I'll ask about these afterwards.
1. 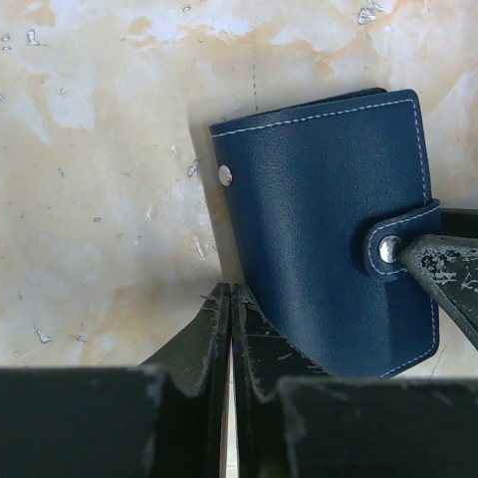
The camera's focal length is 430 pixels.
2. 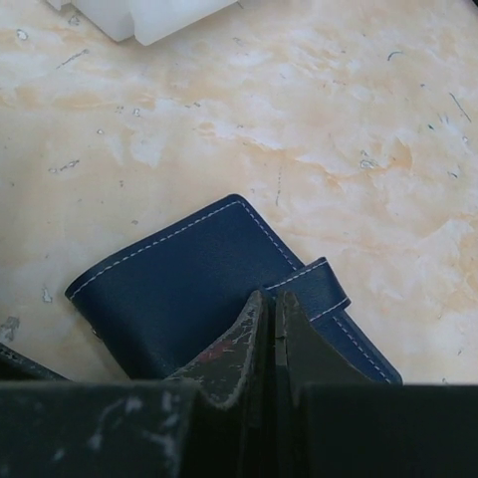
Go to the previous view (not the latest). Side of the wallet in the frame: right.
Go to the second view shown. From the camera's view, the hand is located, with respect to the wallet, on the right.
